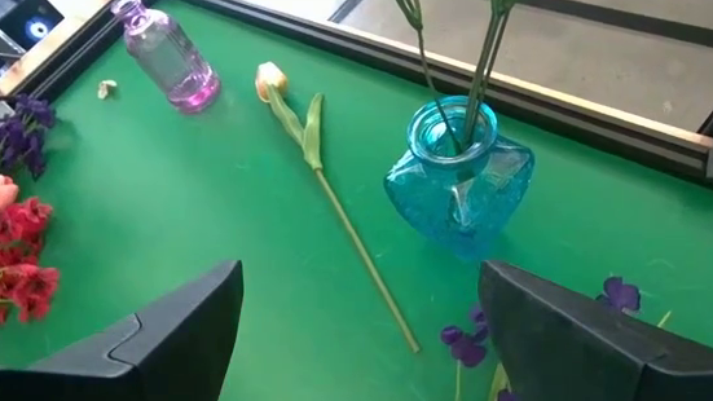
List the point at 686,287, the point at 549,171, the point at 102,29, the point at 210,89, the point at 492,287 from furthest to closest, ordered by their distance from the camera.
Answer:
the point at 102,29 > the point at 210,89 > the point at 549,171 > the point at 686,287 > the point at 492,287

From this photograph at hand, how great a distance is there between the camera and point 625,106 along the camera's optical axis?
128.4 centimetres

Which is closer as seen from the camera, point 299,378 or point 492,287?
point 492,287

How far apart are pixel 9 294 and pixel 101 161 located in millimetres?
173

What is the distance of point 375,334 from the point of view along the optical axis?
0.31 meters

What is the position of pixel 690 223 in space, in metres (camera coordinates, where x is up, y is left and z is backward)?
(-0.015, -0.222, -0.291)

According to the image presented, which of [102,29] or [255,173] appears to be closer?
[255,173]

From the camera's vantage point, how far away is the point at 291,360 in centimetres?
31.4

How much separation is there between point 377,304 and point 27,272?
0.35 metres

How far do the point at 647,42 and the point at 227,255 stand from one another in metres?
1.54

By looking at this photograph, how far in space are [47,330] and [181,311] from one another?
1.409ft

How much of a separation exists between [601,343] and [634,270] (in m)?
0.26

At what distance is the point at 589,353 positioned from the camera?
2.85 inches

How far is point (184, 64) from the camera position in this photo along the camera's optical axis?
1.440 feet

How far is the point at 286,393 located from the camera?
30.2cm

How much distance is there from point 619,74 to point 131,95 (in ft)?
4.58

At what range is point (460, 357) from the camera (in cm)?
28.2

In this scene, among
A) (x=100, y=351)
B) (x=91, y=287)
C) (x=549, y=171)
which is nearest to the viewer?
(x=100, y=351)

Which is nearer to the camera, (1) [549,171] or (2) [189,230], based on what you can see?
(1) [549,171]

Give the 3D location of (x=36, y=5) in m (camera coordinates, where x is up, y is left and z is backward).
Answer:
(0.829, 1.359, -1.713)

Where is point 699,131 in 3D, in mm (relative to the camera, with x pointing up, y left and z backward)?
(51, -253, -325)

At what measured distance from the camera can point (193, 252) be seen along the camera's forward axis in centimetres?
38.7

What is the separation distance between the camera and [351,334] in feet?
1.02
